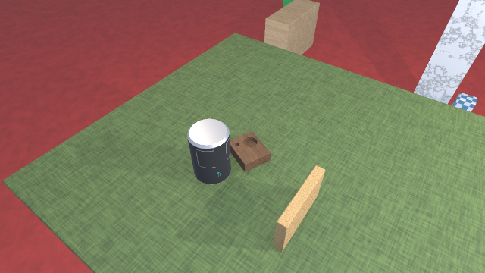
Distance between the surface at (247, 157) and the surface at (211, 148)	11.3 cm
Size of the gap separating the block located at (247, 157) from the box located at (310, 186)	10.3 cm
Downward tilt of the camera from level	45°
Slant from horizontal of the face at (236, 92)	0°
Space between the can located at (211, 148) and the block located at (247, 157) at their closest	1.7 cm
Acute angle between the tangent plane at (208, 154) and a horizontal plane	90°
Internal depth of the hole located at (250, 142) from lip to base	1.2 cm
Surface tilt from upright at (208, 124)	90°
